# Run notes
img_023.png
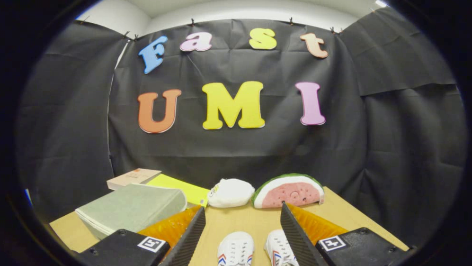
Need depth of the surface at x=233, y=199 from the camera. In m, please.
0.477
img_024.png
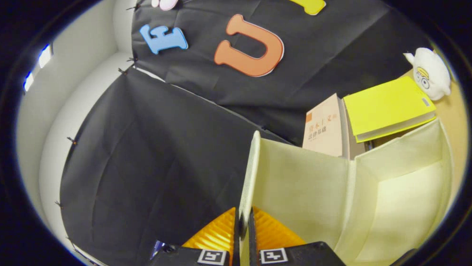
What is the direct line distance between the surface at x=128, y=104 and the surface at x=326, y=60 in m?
1.034
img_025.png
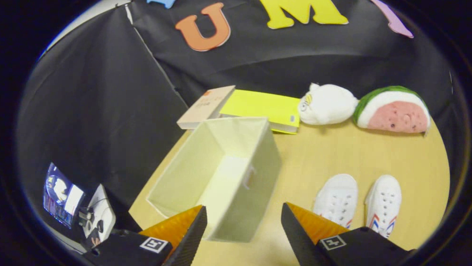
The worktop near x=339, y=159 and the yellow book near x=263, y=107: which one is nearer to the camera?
worktop
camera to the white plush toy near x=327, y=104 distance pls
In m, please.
0.378
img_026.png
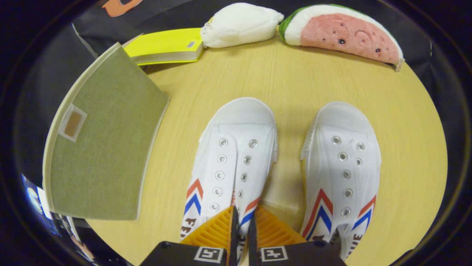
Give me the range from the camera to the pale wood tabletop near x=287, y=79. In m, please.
0.223
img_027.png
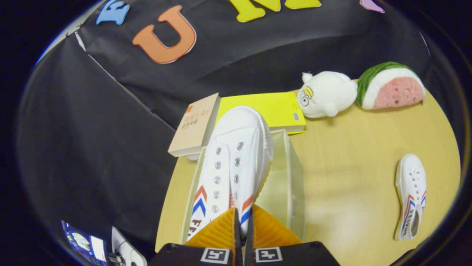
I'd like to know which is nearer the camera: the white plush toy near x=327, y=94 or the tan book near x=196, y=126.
white plush toy
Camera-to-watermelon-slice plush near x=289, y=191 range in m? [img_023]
0.465
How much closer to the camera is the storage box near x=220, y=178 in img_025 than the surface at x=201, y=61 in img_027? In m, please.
0.109
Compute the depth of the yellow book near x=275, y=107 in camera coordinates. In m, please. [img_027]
0.450
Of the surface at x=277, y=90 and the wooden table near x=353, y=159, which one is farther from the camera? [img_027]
surface at x=277, y=90
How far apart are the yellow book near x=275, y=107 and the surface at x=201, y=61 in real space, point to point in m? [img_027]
0.359
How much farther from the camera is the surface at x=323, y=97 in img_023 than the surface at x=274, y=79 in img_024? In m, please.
0.099
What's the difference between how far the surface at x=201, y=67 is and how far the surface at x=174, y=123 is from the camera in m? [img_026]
0.061
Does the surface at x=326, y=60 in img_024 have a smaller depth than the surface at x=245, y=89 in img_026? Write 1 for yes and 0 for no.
0
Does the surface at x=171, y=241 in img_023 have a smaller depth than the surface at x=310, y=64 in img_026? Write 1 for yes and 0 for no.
1
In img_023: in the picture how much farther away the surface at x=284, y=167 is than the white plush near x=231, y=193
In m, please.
0.243
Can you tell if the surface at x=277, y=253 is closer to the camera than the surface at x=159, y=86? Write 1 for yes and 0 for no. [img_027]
1
